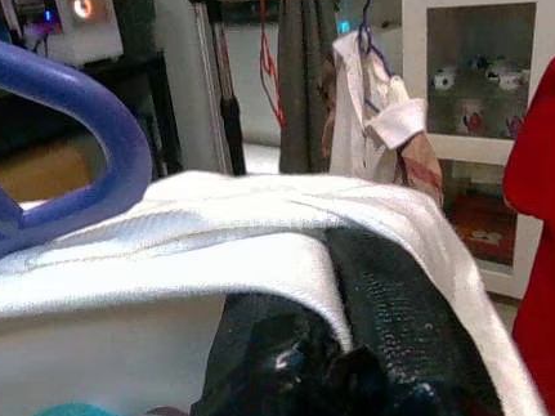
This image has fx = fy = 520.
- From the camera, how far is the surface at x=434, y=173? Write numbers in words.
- Six hundred nine millimetres
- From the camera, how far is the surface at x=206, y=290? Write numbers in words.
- Seventy-five millimetres
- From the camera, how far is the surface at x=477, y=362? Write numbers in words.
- Sixty-one millimetres
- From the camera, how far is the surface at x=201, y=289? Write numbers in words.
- Seventy-five millimetres
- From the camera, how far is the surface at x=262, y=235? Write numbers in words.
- Eighty-six millimetres
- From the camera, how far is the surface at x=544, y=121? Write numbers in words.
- Six hundred fifty-nine millimetres
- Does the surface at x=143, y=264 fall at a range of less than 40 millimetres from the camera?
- No
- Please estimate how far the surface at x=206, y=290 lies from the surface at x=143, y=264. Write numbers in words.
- Twenty-one millimetres
